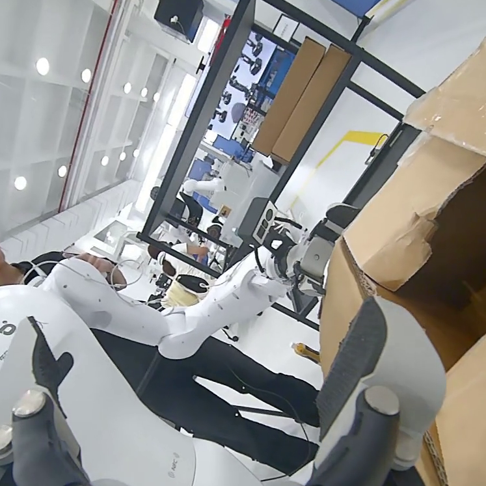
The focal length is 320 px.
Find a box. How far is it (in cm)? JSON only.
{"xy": [311, 51], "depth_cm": 81.9}
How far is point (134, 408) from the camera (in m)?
0.456
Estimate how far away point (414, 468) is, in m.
0.081
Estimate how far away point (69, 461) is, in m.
0.072
